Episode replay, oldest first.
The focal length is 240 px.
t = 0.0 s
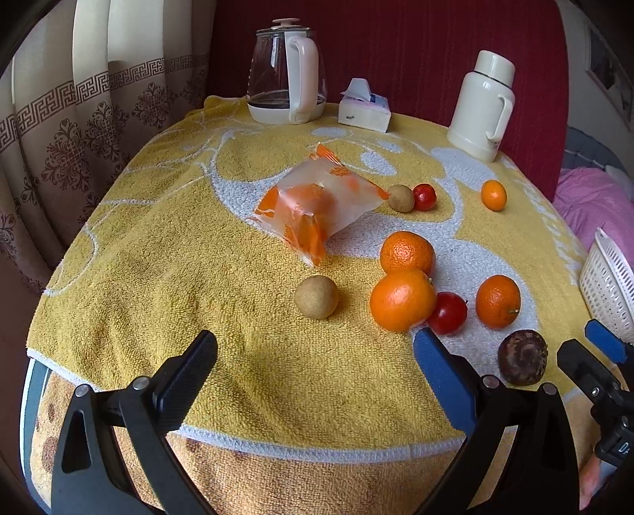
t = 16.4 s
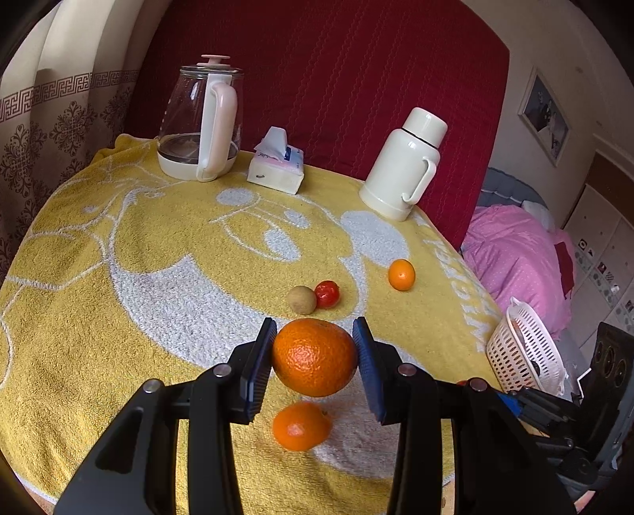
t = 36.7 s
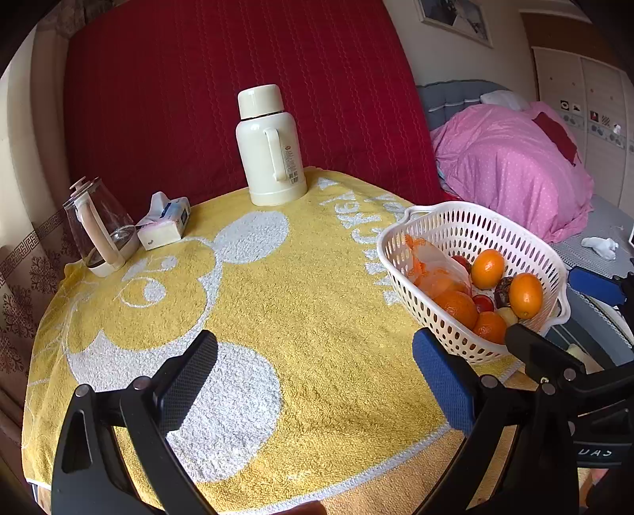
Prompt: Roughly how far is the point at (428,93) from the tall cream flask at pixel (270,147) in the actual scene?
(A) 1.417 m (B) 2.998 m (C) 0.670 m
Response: (A) 1.417 m

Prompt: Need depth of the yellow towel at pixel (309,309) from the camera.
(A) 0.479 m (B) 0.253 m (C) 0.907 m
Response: (B) 0.253 m

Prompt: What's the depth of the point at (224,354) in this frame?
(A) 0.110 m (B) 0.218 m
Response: (B) 0.218 m

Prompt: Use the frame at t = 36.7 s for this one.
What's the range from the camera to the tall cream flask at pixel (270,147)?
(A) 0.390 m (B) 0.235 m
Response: (A) 0.390 m

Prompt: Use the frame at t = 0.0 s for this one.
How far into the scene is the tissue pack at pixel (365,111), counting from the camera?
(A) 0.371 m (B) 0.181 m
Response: (A) 0.371 m

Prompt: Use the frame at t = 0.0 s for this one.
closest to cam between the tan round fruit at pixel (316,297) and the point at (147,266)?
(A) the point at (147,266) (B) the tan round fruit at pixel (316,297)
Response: (B) the tan round fruit at pixel (316,297)

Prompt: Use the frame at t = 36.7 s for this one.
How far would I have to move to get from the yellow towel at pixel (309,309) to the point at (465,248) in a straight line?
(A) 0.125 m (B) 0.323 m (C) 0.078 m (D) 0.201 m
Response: (D) 0.201 m

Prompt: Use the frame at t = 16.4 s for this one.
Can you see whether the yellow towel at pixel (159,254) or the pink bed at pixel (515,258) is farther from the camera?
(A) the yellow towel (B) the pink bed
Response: (B) the pink bed

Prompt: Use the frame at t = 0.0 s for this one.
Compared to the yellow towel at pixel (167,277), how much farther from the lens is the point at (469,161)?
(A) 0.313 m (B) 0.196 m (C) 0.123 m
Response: (B) 0.196 m

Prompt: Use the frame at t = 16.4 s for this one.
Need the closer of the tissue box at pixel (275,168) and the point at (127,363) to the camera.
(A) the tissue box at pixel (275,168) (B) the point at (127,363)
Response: (B) the point at (127,363)

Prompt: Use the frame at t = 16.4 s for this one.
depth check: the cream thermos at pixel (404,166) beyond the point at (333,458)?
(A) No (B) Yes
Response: (B) Yes

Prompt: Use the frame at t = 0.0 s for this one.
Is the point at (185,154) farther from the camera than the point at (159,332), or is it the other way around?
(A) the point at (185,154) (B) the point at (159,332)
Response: (A) the point at (185,154)

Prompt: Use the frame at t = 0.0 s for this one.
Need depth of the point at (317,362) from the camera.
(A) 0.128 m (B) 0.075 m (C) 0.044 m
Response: (A) 0.128 m

